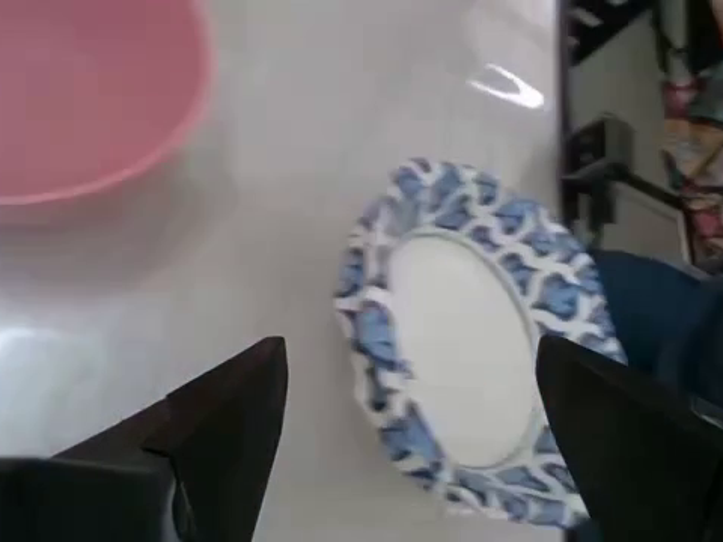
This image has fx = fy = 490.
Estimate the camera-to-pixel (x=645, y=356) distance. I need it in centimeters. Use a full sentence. The estimated depth of pixel (x=645, y=356) from the camera is 61.0 cm.
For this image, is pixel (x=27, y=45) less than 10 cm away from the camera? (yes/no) No.
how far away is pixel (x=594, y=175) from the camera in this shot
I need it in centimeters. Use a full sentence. Along the camera's viewing axis, pixel (x=594, y=175) is 36.6 cm out.
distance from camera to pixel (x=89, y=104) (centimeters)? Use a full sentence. Pixel (x=89, y=104) appears at a camera distance of 22.3 cm.
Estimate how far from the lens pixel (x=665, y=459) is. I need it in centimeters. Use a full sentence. Along the camera's viewing axis, pixel (x=665, y=459) is 6.6 cm out.
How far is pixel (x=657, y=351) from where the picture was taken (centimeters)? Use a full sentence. In camera coordinates, pixel (x=657, y=351) has a depth of 61.0 cm.
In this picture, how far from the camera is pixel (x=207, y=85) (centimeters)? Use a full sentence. The z-distance from the camera to pixel (x=207, y=85) is 20.0 cm.
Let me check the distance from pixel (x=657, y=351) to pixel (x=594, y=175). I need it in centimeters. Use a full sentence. Measured point to point, pixel (x=657, y=351) and pixel (x=594, y=175) are 36.1 cm apart.
